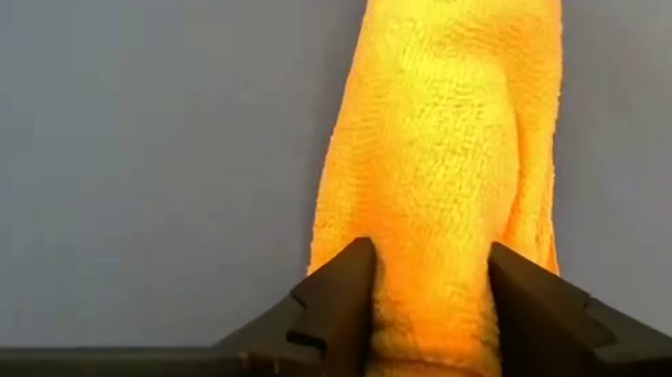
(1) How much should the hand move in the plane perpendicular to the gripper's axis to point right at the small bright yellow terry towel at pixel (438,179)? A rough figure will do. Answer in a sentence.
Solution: The offset is 0.00 m right and 0.02 m up.
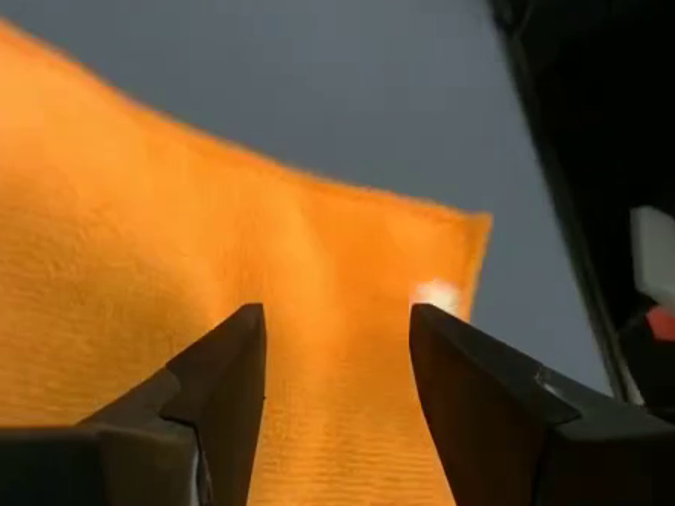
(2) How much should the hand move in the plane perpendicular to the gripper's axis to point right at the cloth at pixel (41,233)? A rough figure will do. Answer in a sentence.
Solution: The offset is 0.07 m left and 0.02 m up.
